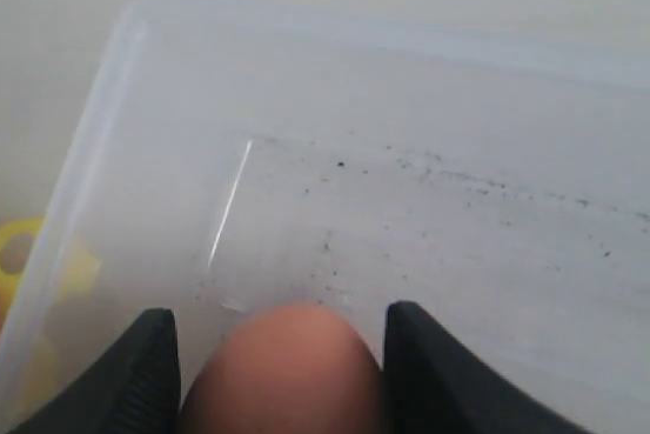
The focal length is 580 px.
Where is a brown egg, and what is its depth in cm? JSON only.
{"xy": [282, 416], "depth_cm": 10.0}
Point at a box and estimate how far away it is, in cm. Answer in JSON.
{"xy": [267, 155], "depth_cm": 15.8}
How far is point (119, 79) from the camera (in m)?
0.18
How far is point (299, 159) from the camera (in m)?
0.15
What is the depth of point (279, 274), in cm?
15.1
